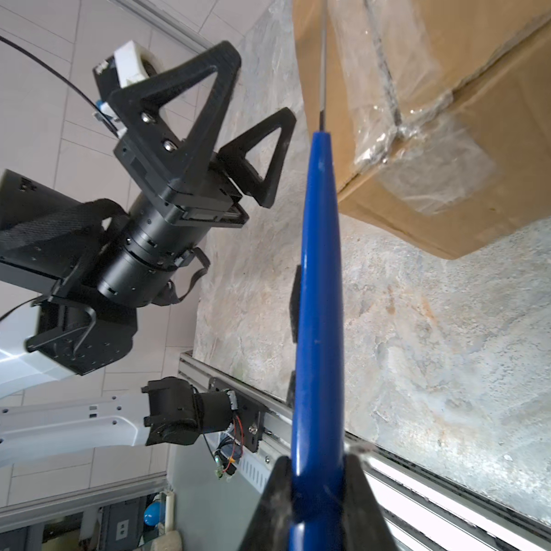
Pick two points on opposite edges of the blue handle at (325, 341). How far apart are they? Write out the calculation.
Physical size ≈ 1.2 cm
Opposite edges: (298, 341), (342, 341)
Size in pixels = 342 - 298 = 44 px
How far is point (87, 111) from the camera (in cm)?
67.0
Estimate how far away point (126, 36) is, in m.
0.71
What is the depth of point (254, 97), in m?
0.65
